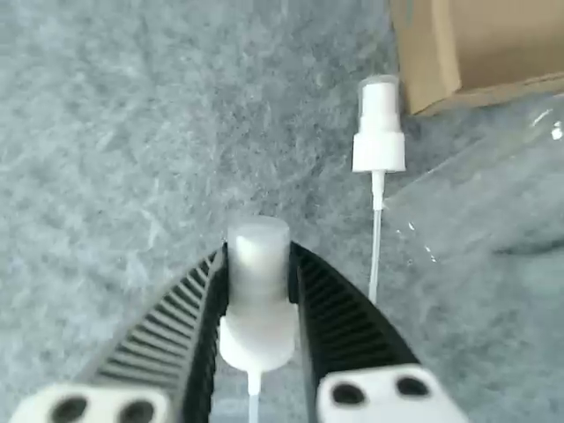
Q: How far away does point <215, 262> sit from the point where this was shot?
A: 12.3 cm
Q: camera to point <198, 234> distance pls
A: 18.8 cm
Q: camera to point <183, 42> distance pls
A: 18.5 cm
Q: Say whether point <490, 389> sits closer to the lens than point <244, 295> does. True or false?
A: false
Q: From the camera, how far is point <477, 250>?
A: 18.4 cm
